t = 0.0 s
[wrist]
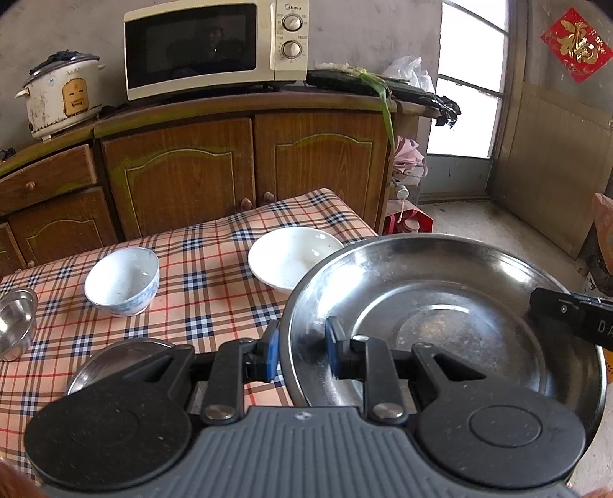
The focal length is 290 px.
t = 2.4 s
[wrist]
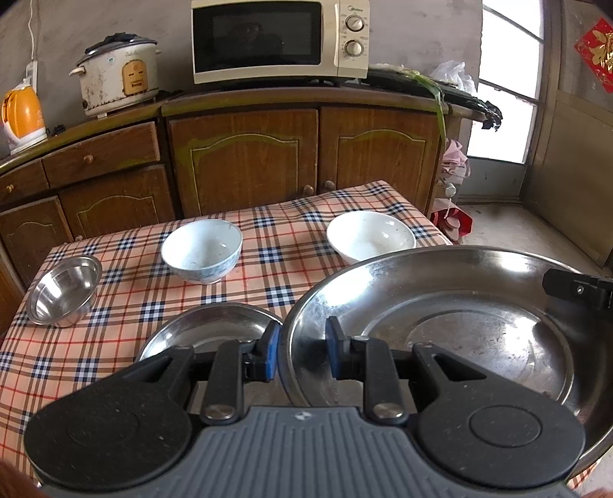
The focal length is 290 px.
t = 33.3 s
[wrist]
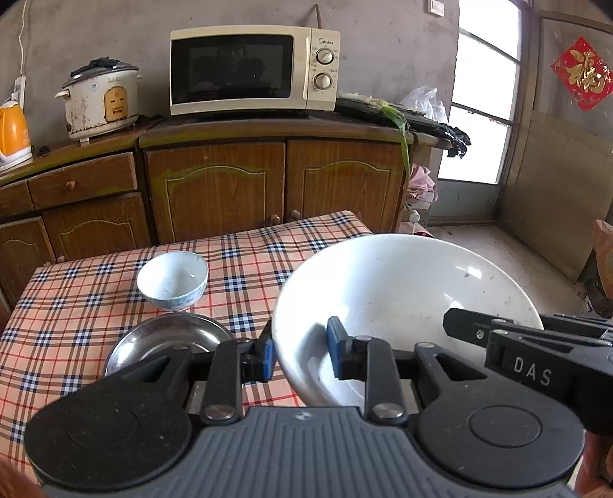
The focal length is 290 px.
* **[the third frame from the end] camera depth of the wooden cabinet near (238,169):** 65.5 cm
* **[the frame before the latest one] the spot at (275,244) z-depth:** 52.2 cm
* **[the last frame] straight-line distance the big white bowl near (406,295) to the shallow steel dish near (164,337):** 37.2 cm
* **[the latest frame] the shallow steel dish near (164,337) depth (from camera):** 39.8 cm
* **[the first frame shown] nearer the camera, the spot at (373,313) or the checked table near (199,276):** the spot at (373,313)
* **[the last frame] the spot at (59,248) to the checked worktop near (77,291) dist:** 36.5 cm
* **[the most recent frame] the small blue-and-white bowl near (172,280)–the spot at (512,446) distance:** 54.2 cm
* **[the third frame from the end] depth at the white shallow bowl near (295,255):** 49.1 cm
